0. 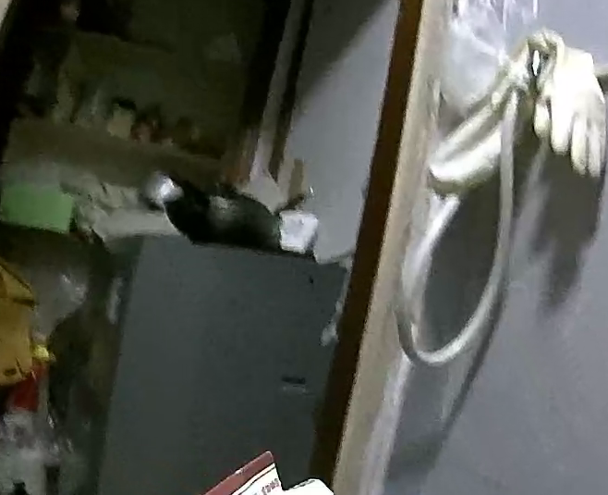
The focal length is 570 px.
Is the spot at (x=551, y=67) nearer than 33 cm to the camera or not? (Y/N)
N
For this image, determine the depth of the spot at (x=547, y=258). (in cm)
around 78.4 cm
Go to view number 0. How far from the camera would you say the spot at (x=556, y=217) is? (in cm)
around 78.7 cm
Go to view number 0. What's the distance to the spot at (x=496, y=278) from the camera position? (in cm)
around 80.6 cm
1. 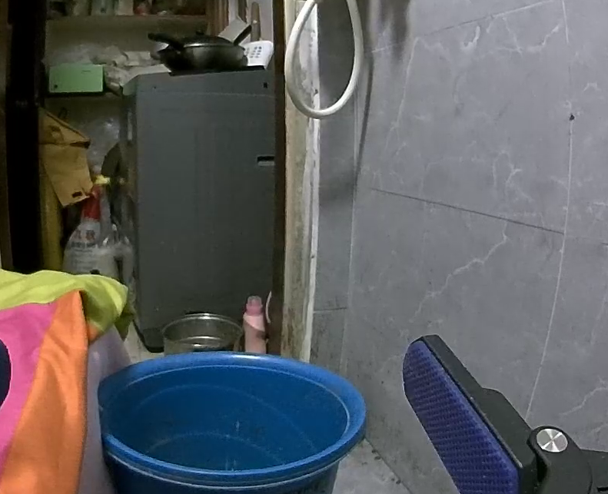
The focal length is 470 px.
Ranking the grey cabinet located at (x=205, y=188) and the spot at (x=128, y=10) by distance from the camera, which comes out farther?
the spot at (x=128, y=10)
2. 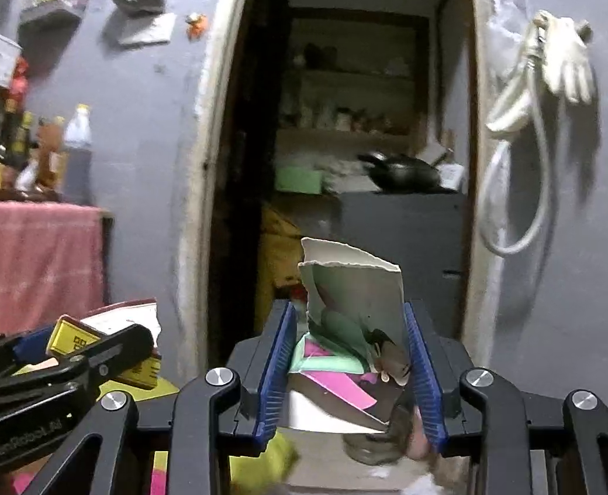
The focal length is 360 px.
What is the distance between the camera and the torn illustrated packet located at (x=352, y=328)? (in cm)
around 11.5 cm
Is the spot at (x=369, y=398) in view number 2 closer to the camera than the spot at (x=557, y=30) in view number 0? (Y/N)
Y
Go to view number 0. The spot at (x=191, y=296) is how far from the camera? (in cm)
around 109.8 cm
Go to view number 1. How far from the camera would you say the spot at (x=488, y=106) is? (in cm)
around 64.6 cm
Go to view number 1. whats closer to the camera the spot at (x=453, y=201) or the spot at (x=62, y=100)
the spot at (x=453, y=201)
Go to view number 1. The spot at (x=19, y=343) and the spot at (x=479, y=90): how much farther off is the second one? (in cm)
around 34.3 cm
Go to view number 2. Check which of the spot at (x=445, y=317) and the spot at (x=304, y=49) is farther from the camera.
the spot at (x=304, y=49)
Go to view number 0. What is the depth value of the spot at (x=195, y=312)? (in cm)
around 110.1 cm
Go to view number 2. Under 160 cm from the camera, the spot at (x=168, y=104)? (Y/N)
Y
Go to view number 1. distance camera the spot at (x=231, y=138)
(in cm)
around 133.7 cm
